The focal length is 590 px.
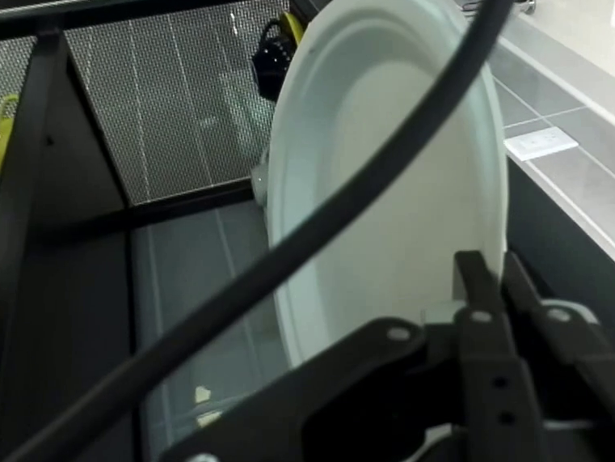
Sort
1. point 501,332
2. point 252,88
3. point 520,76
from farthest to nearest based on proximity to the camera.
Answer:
point 520,76, point 252,88, point 501,332

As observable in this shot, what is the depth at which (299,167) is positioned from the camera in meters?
0.267

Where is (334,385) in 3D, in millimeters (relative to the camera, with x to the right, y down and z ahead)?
(5, 27, 103)

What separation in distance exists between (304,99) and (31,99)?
491mm

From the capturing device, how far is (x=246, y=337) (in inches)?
28.93

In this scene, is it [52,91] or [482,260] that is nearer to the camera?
[482,260]

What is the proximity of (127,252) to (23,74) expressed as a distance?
10.33 inches

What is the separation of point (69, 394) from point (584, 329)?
44.1 centimetres

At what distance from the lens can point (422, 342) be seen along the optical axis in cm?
11.6

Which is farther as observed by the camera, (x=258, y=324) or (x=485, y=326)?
(x=258, y=324)

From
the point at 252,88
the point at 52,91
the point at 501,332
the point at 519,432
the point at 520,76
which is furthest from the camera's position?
the point at 520,76

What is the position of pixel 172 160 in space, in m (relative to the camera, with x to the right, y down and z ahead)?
(-0.201, -0.107, 0.929)

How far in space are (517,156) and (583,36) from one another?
40.8 centimetres

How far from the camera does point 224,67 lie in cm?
86.8

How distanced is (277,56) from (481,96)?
2.010 ft

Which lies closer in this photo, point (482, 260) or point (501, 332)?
point (501, 332)

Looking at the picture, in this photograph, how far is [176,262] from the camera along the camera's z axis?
0.859 metres

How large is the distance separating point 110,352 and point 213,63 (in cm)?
43.3

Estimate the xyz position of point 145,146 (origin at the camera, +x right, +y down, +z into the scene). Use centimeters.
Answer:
(-23.5, -12.5, 91.0)

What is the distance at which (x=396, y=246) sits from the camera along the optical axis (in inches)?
8.86

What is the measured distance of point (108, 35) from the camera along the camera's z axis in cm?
81.4

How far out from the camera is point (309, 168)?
0.265 m

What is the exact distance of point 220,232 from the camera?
0.887 metres
